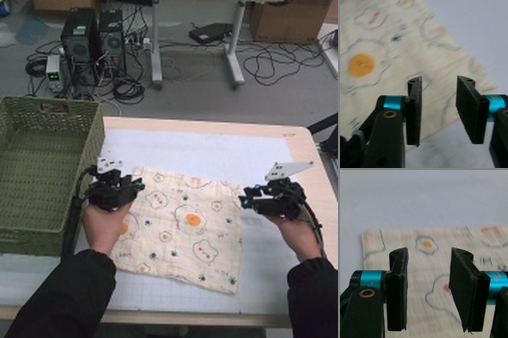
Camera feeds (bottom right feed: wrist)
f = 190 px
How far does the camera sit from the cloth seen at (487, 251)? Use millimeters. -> roughly 238 millimeters
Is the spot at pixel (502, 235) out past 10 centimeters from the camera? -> yes
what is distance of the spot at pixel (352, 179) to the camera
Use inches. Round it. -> roughly 10 inches
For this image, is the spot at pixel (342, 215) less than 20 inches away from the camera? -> yes
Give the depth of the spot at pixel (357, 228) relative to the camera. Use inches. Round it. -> roughly 8 inches
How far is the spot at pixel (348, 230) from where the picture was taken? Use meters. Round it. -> roughly 0.20 meters
